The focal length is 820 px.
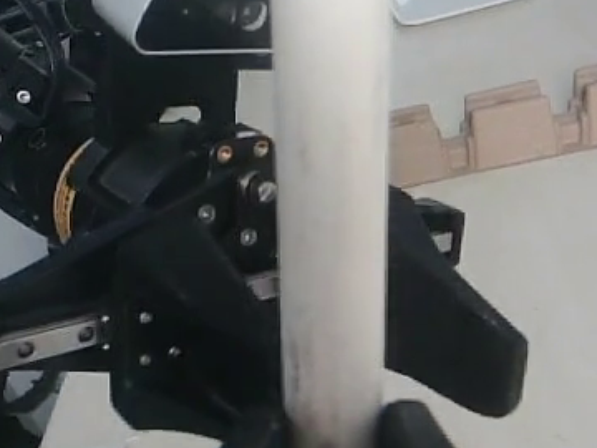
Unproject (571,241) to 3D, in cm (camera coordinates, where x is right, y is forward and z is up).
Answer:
(21.4, 63.7, -1.4)

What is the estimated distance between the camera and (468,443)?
486 mm

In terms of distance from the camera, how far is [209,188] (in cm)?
21.4

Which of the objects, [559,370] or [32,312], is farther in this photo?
[559,370]

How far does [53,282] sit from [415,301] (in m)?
0.09

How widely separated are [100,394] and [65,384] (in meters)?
0.04

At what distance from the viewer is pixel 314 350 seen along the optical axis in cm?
9.9

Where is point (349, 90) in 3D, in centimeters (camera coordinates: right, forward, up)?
(0.5, 8.8, 1.4)

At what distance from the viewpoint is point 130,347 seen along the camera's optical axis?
0.653 feet

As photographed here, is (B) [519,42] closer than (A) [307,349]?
No

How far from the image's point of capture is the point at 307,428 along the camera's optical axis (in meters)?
0.10

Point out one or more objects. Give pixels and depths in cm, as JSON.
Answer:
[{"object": "notched wooden rack", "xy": [587, 113], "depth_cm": 75.0}]

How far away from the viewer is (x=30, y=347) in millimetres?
200

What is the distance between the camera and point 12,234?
1.40 m

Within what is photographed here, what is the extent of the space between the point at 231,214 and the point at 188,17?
5.3cm

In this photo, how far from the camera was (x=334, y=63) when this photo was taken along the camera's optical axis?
8.7cm

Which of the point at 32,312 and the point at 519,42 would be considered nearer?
the point at 32,312
